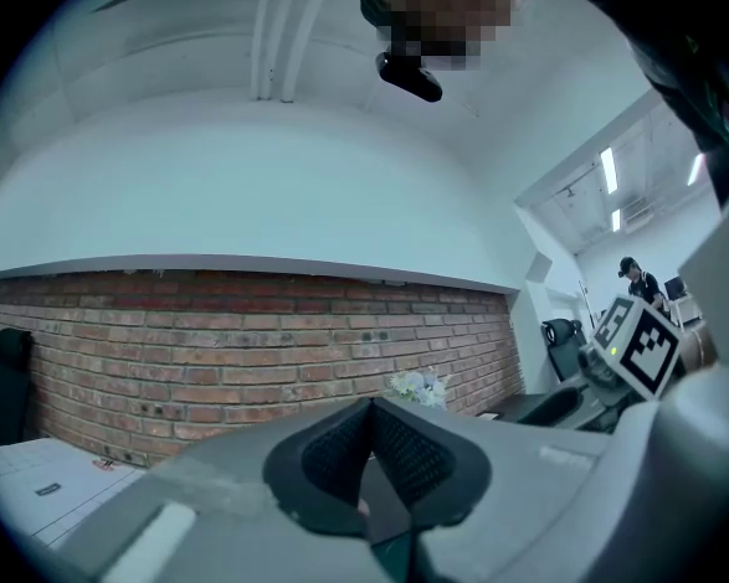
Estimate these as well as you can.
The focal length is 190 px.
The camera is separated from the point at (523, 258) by one hundred three centimetres.
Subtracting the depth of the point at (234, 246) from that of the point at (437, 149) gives ninety-eight centimetres.
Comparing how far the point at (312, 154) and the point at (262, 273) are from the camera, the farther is the point at (312, 154).
